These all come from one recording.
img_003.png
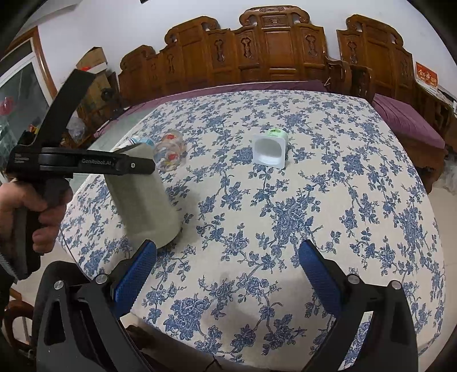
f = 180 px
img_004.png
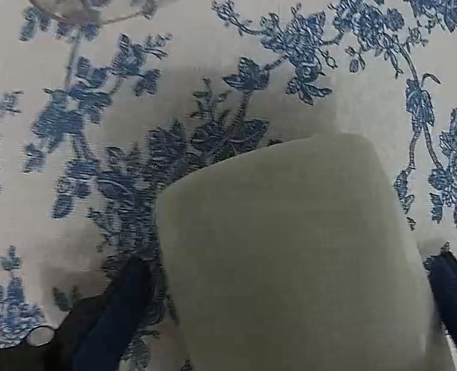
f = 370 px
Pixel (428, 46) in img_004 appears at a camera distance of 15.5 centimetres.
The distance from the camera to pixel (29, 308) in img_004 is 13.6 centimetres.
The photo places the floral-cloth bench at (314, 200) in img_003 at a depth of 25.2 centimetres.
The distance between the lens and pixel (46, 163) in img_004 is 14.0 centimetres.
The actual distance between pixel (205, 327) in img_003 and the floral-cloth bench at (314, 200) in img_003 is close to 23.8 centimetres.
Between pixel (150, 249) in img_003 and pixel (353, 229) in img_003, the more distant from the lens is pixel (353, 229) in img_003.
